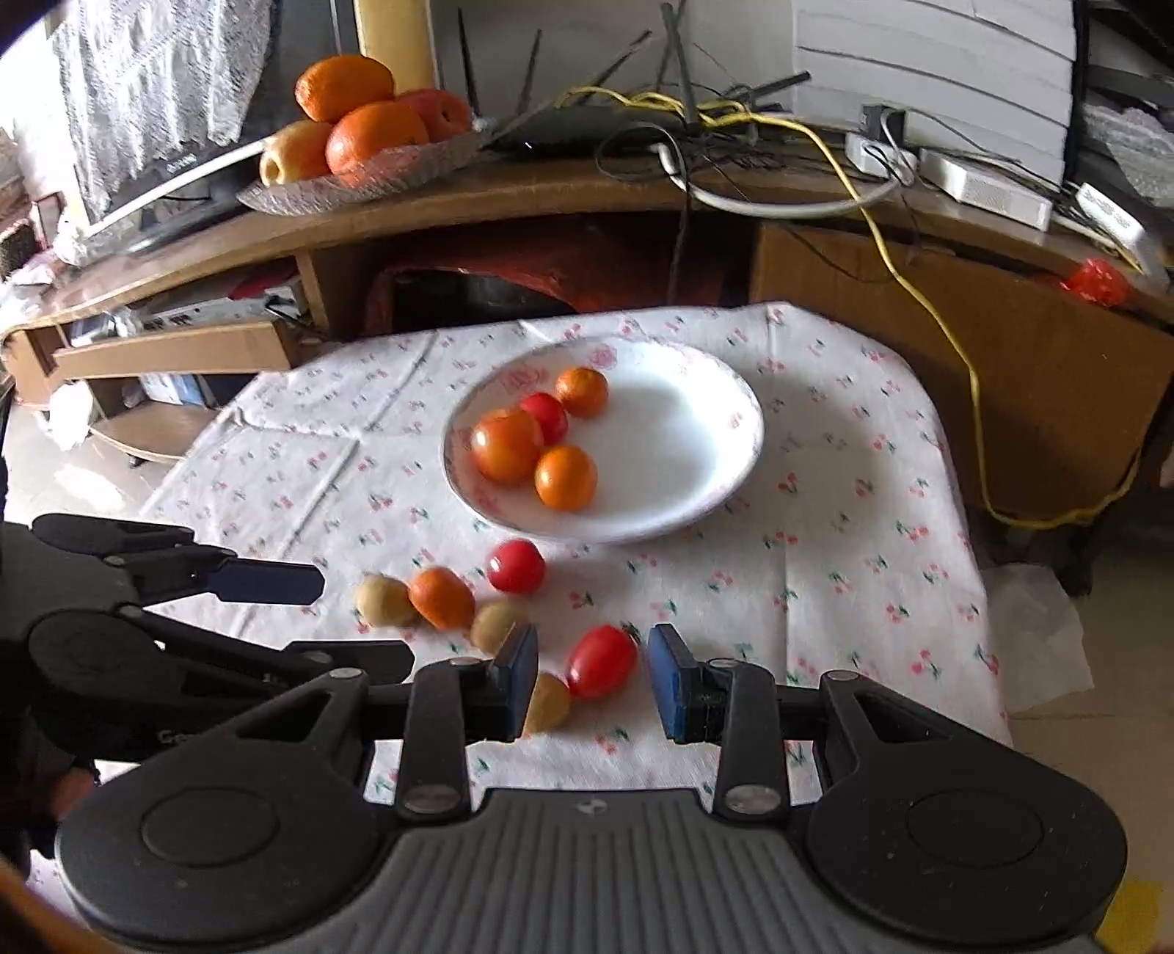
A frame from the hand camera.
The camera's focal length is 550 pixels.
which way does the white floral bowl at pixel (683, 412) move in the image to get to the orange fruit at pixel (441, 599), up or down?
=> down
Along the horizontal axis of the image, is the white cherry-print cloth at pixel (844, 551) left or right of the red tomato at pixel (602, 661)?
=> right
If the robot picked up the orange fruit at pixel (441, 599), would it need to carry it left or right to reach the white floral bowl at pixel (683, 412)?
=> right
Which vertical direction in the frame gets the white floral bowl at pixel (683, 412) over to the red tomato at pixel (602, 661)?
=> down
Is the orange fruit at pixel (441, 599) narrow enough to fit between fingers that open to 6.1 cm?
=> Yes.
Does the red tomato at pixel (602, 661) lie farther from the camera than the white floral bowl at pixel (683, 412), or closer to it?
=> closer
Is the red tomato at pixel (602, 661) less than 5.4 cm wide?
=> Yes.
